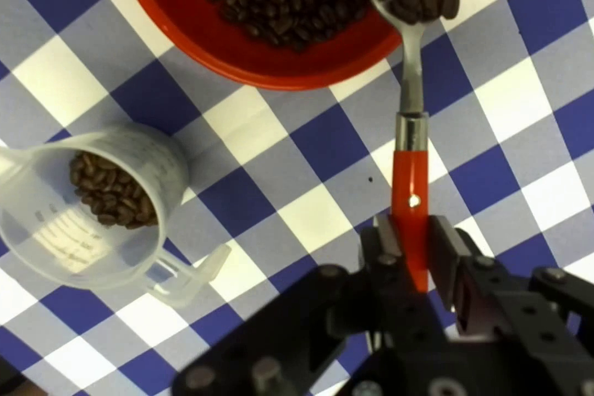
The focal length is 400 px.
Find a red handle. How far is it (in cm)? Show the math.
Position in the image: (410, 177)
Endpoints: (394, 221), (427, 221)
Apparent size = 427 - 394 = 33 px
Actual size ≈ 1.3 cm
Distance from the camera = focal length · actual size / apparent size = 400 · 1.3 / 33 = 15.8 cm
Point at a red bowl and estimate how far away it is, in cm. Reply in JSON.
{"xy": [265, 66], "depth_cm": 22.7}
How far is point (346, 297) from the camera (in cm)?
11.7
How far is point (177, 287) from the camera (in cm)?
32.0
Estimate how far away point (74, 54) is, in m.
0.25
